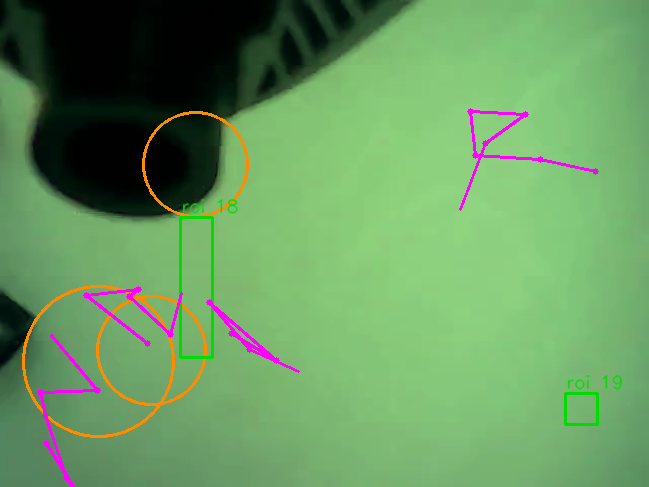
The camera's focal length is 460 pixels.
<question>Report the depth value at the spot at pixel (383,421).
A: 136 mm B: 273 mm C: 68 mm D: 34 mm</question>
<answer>B</answer>
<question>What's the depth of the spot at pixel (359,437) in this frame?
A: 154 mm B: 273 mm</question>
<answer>B</answer>
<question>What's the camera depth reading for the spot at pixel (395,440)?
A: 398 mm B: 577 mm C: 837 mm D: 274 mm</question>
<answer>D</answer>
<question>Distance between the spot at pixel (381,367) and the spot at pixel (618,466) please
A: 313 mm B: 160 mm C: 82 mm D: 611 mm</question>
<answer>B</answer>
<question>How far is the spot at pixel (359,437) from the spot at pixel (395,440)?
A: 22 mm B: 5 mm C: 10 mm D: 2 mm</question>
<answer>A</answer>
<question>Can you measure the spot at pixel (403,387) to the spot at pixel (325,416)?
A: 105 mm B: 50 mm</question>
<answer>B</answer>
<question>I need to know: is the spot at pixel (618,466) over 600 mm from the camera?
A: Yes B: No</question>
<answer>B</answer>
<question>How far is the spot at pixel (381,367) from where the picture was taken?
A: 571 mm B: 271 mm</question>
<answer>B</answer>
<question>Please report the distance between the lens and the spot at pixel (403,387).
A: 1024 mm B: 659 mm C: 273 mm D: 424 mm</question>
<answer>C</answer>
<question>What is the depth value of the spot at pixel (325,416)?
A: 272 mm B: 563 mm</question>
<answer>A</answer>
